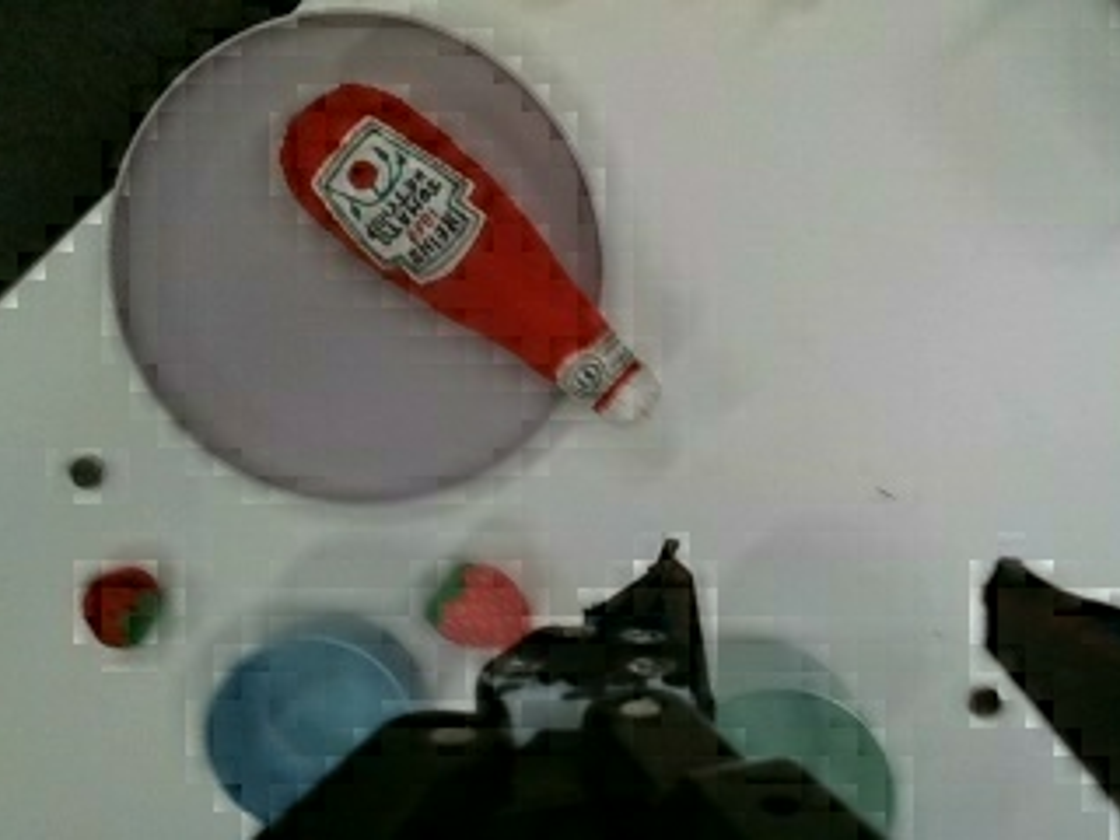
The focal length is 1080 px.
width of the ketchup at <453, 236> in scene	6.2 centimeters
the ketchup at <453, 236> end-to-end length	21.6 centimeters
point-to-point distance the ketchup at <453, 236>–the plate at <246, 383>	13.4 centimeters
